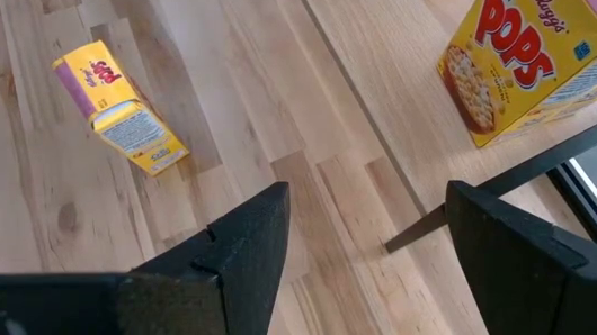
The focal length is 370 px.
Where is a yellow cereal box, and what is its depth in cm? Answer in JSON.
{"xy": [126, 125], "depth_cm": 28.0}
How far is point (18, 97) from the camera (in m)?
0.398
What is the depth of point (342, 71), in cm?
27.6
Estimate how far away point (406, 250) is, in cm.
36.6
